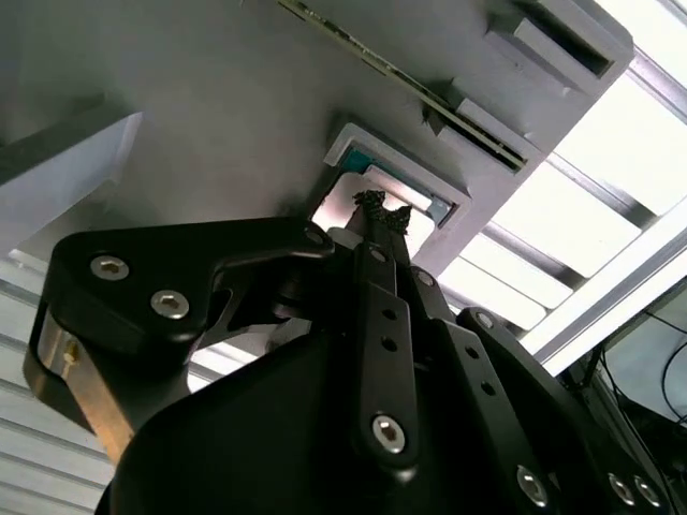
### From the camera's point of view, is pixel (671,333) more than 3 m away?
No

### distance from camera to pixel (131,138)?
0.165 m

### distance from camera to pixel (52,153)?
0.120 m

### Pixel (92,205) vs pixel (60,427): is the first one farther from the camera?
No

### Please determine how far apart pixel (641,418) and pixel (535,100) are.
1.741 m

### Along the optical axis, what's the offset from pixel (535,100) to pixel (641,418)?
1.305 m

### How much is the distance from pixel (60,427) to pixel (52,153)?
0.238 m

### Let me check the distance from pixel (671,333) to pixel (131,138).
1.385 m

